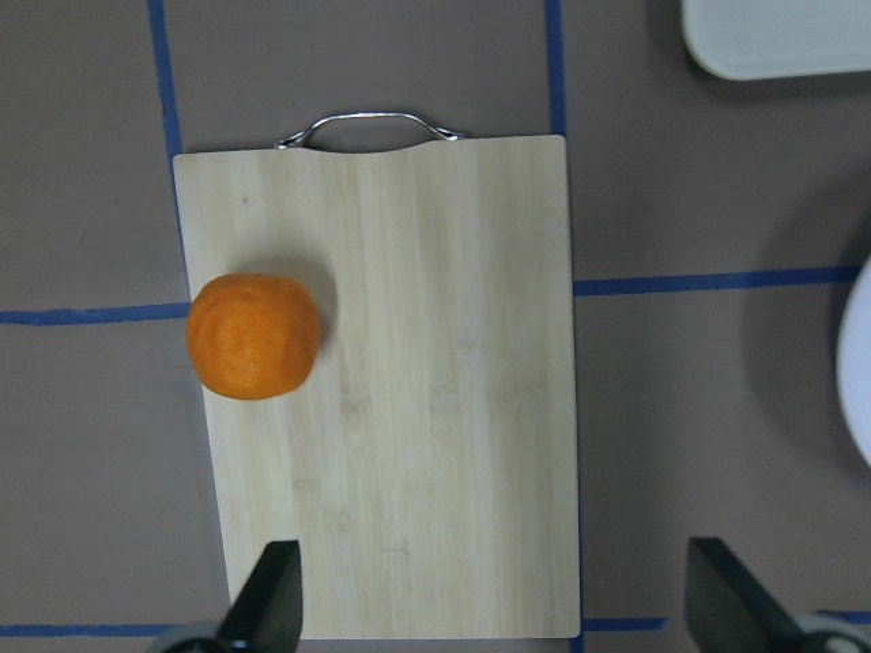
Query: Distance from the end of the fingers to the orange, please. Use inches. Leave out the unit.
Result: 8.5
